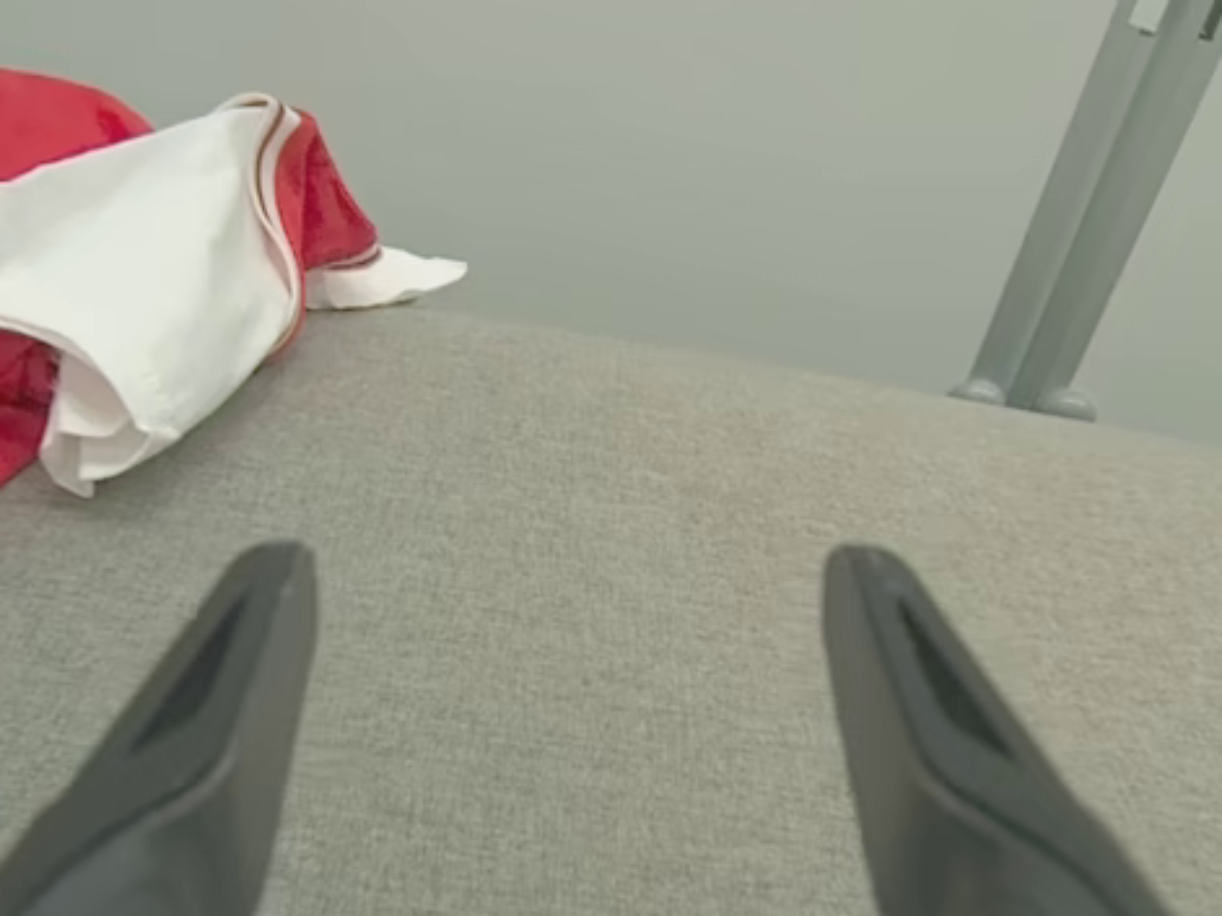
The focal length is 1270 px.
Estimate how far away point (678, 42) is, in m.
0.70
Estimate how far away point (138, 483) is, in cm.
33.2
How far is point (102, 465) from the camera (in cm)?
30.9
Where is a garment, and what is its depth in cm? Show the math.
Position in the image: (120, 255)
Endpoints: (108, 145), (244, 378)
Apparent size = √((244 − 108)² + (378 − 145)²) = 270 px
True size ≈ 7.2 cm
Depth = focal length × true size ÷ apparent size = 1270 × 7.2 ÷ 270 = 33.9 cm
